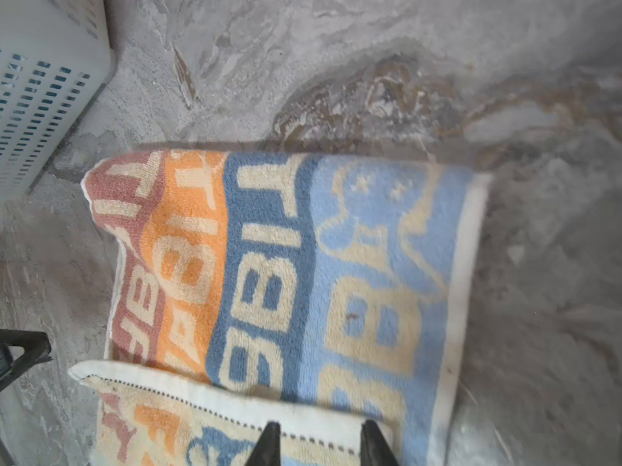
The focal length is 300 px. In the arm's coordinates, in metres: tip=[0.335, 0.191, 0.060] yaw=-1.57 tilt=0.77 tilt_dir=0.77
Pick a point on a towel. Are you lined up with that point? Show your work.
Towel: at (293, 277)
Where the gripper would land if it went straight down: (367, 399)
Offset right in the picture ≈ -0.037 m
Offset up in the picture ≈ 0.048 m
Picture right, in the arm's axes = (cos(yaw), sin(yaw)) = (cos(-1.57), sin(-1.57)) = (0.001, -1.000)
Picture up, in the arm's axes = (-sin(yaw), cos(yaw)) = (1.000, 0.001)
Move = offset right × picture right + offset up × picture up = -0.037 × (0.001, -1.000) + 0.048 × (1.000, 0.001) = (0.048, 0.037) m
New position = tip + move = (0.335, 0.191) + (0.048, 0.037) = (0.383, 0.228) m
Distance to move = √(0.048² + 0.037²) = 0.061 m
Lined up (within 0.02 m)? 0.061 ≥ 0.02, so no
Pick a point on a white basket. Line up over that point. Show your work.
White basket: at (13, 62)
Where the gripper would land if it went straight down: (367, 399)
Offset right in the picture ≈ -0.247 m
Offset up in the picture ≈ 0.197 m
Picture right, in the arm's axes = (cos(yaw), sin(yaw)) = (cos(-1.57), sin(-1.57)) = (0.001, -1.000)
Picture up, in the arm's axes = (-sin(yaw), cos(yaw)) = (1.000, 0.001)
Move = offset right × picture right + offset up × picture up = -0.247 × (0.001, -1.000) + 0.197 × (1.000, 0.001) = (0.197, 0.247) m
New position = tip + move = (0.335, 0.191) + (0.197, 0.247) = (0.532, 0.438) m
Distance to move = √(0.197² + 0.247²) = 0.316 m
Lined up before moving (within 0.02 m)? 0.316 ≥ 0.02, so no
